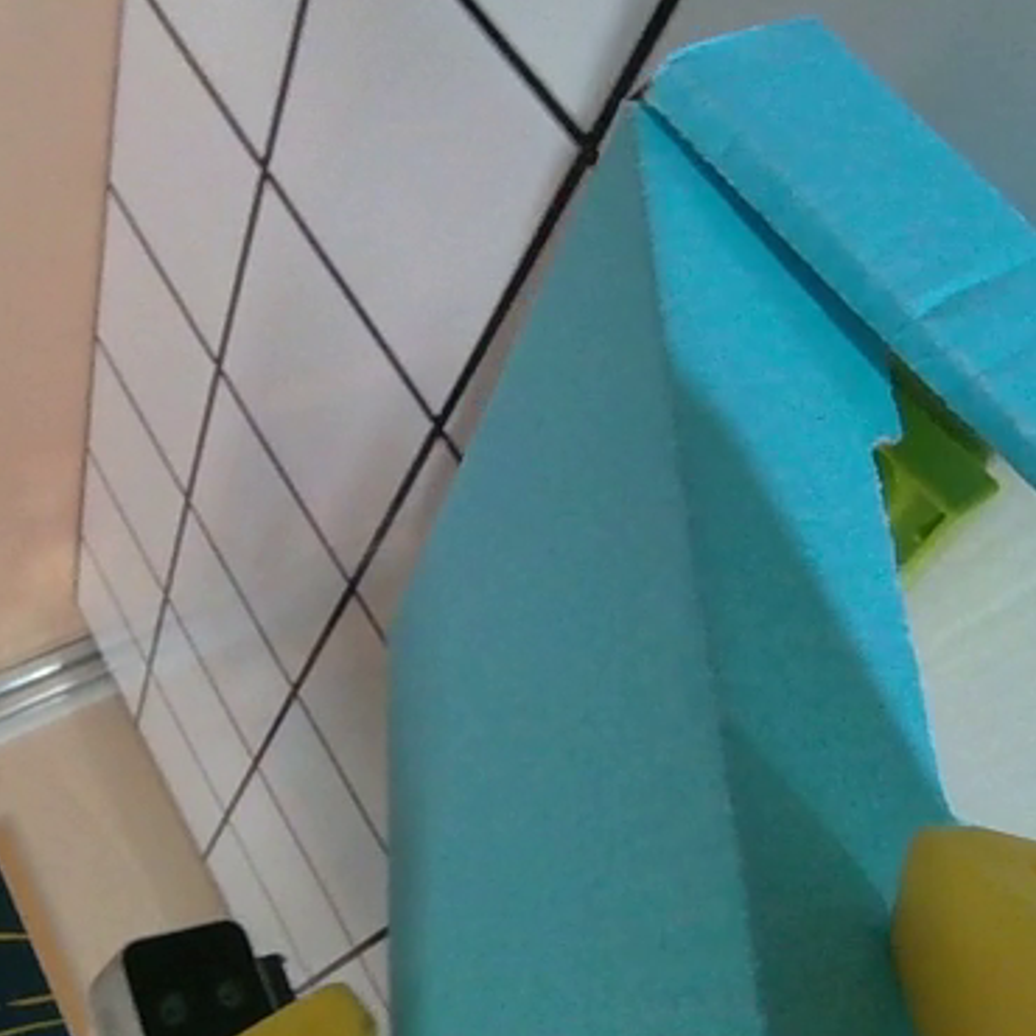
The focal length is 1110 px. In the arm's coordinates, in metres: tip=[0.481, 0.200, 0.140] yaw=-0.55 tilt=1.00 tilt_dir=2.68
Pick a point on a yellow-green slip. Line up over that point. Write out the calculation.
Yellow-green slip: pixel (931, 480)
Where the gripper would land: (684, 754)
Gap right in the image: about -0.028 m, after correcting for the viewing angle (in raw pixels, the point is right of the landing spot)
Gap up in the image: about -0.009 m, after correcting for the viewing angle (in raw pixels, the point is above the landing spot)
Image right, in the arm's axes = (cos(yaw), sin(yaw)) = (cos(-0.55), sin(-0.55)) = (0.853, -0.523)
Image up, in the arm's axes = (-sin(yaw), cos(yaw)) = (0.523, 0.853)
Move = gap right * image right + gap up * image up = -0.028 * (0.853, -0.523) + (-0.009) * (0.523, 0.853) = (-0.029, 0.007) m
Target = tip + move = (0.481, 0.200) + (-0.029, 0.007) = (0.452, 0.207) m
Distance to move = sqrt((-0.029)^2 + 0.007^2) = 0.030 m
Lined up before moving (within 0.02 m)? 0.030 >= 0.02, so no
